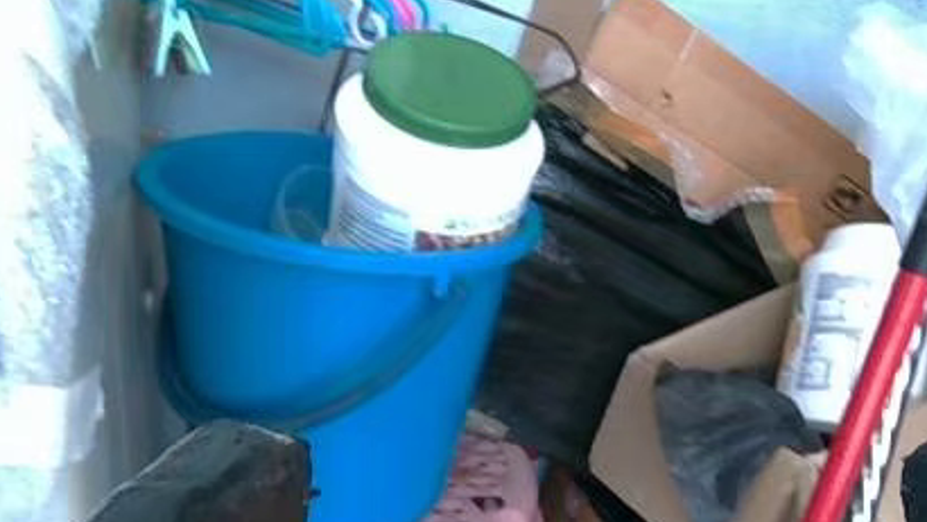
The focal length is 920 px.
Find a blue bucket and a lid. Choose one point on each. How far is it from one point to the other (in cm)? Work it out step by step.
Blue bucket: pixel (349, 351), depth ≈ 59.7 cm
Lid: pixel (451, 91), depth ≈ 58.8 cm
Offset in the image plane ≈ 18.0 cm
Depth offset = 59.7 - 58.8 = 0.9 cm
Distance = √(offset in the image plane² + depth offset²) = √(18.0² + 0.9²) = 18.0 cm
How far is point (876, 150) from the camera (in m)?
0.716
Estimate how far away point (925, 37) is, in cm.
69.3
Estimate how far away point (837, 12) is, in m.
1.027
